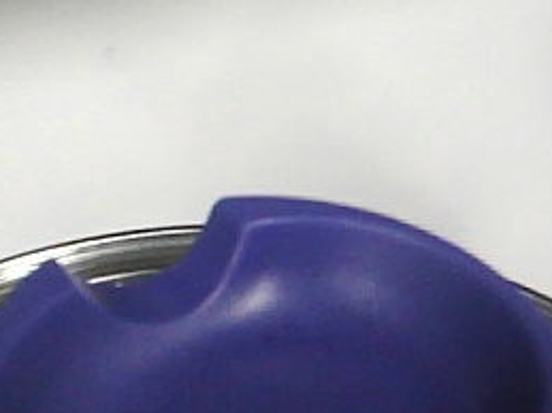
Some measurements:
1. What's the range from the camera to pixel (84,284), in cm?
Somewhere near 11.9 centimetres.
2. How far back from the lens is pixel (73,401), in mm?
110 millimetres or so.
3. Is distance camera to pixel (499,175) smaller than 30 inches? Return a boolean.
True
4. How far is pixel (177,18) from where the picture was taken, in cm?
Around 36.1 centimetres.
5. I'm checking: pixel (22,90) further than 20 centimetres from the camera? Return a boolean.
True
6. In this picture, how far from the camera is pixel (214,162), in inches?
15.4 inches.
